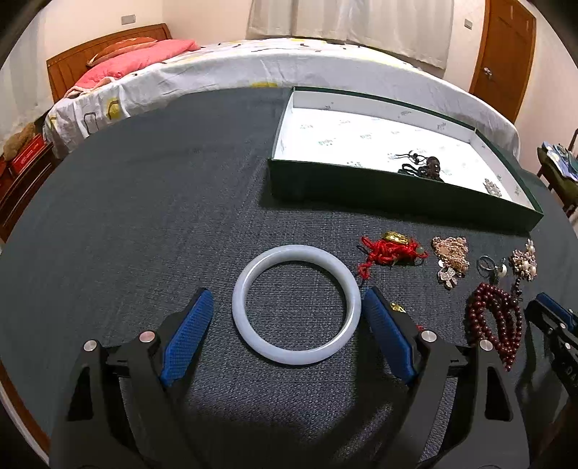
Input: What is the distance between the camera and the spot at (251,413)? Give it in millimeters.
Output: Close to 79 mm.
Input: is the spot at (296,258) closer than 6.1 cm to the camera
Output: nope
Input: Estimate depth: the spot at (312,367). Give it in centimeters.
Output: About 9.5 cm.
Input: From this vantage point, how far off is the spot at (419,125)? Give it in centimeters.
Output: Roughly 27.9 cm.
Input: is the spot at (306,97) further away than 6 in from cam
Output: yep
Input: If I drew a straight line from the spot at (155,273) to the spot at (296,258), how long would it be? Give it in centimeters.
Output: Estimated: 9.3 cm.
